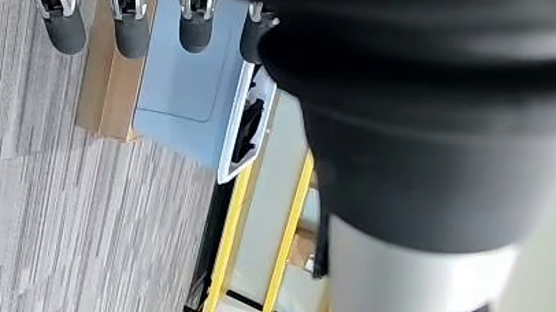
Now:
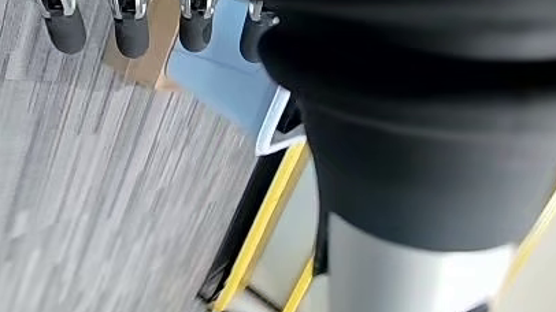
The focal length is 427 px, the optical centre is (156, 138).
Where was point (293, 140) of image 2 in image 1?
[245, 163]
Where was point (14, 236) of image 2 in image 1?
[20, 292]
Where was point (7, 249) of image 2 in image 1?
[16, 306]
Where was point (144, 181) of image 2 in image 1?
[122, 216]
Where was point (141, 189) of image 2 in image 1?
[121, 224]
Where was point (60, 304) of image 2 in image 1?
out of view
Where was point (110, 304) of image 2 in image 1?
out of view
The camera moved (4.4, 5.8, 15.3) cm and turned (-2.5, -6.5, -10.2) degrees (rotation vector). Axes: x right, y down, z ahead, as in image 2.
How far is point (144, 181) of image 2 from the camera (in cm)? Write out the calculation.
Match in image 1: (122, 216)
Lens distortion: small
Corrected for the turn = (122, 216) rotated by (2.5, 6.5, 10.2) degrees = (159, 194)
Parallax in x = 159 − 144 = 15 px
Pixels from centre = 159 − 156 = 3 px
Depth = (focal length × move right − pixels from centre × move ahead) / parallax = (427 × 4.4 − 3 × 15.3) / 15 = (1878.8 − 45.9) / 15 = 1832.9 / 15 = 122.2 cm
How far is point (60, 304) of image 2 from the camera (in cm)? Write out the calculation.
Match in image 1: out of view, so can't triangulate
Depth ≈ 119.9 cm
